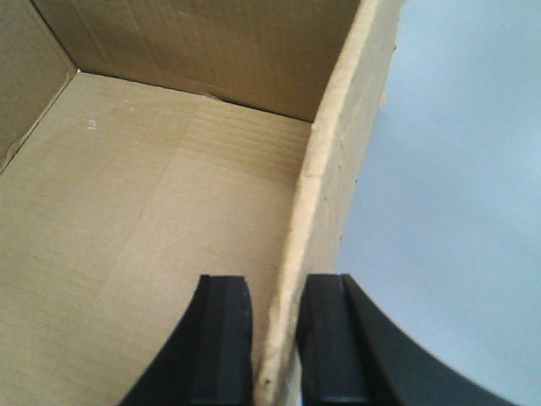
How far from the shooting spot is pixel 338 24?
242 millimetres

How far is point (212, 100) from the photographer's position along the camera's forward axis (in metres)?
0.367

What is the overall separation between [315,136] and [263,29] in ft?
0.602

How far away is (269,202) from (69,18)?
21.0 centimetres

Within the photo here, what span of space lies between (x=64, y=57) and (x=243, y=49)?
0.185 meters

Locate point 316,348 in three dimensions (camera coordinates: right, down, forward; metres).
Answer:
(0.009, 0.031, 0.083)

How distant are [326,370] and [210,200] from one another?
25.4cm

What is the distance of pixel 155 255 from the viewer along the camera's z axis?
1.003ft

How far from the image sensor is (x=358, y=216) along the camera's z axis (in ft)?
0.918

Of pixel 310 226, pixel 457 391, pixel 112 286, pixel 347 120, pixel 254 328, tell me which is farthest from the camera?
pixel 112 286

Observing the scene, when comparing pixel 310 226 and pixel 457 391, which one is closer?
pixel 457 391

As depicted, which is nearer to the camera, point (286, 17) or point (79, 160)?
point (286, 17)

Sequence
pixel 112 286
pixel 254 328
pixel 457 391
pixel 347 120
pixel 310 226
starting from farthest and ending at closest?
pixel 112 286 > pixel 254 328 > pixel 347 120 > pixel 310 226 > pixel 457 391

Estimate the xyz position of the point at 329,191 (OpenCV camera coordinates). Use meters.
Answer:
(0.018, 0.001, 0.126)

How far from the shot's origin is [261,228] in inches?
11.74

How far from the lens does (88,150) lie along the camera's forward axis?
0.356m

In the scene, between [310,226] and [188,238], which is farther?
[188,238]

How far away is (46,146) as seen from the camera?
362 millimetres

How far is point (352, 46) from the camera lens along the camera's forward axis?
12.6 cm

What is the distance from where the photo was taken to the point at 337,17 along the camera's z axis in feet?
0.782

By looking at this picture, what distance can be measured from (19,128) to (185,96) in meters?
0.143

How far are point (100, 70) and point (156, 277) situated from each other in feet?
0.681

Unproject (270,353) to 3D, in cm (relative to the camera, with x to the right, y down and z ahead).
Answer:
(0.0, 3.5, 8.9)
